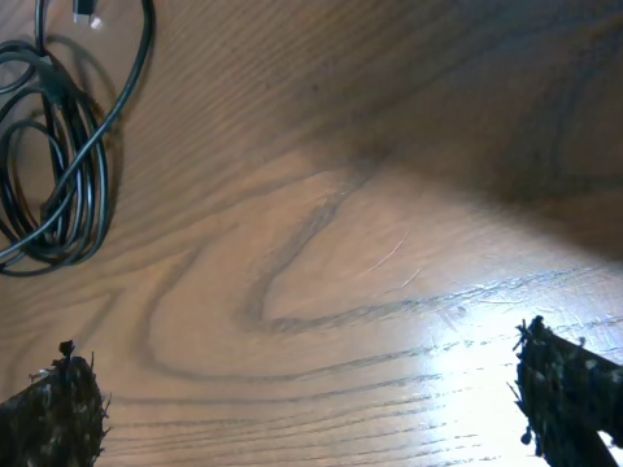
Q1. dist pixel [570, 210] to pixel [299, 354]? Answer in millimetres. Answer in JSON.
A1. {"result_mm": 127}

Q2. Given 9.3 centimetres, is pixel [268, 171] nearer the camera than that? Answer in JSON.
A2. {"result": false}

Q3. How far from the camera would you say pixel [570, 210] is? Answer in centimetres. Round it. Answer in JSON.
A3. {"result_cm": 14}

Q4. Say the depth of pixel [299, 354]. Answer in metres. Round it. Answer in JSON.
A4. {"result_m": 0.20}

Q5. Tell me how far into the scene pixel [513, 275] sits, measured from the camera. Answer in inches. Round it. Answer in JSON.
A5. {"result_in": 6}

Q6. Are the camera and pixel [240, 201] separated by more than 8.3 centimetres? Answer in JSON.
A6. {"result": true}

